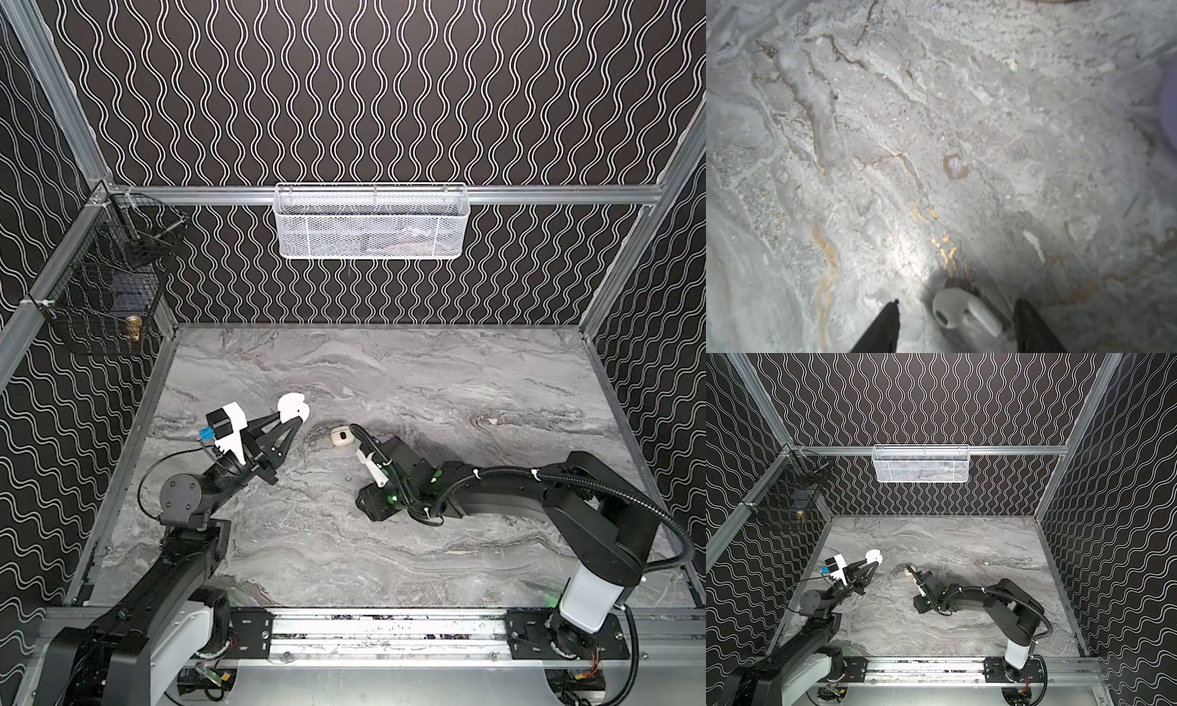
To bring the fingertips to the white earbud seen at 952,310, the gripper must move 0.0 in to the left, 0.1 in up and 0.0 in back.
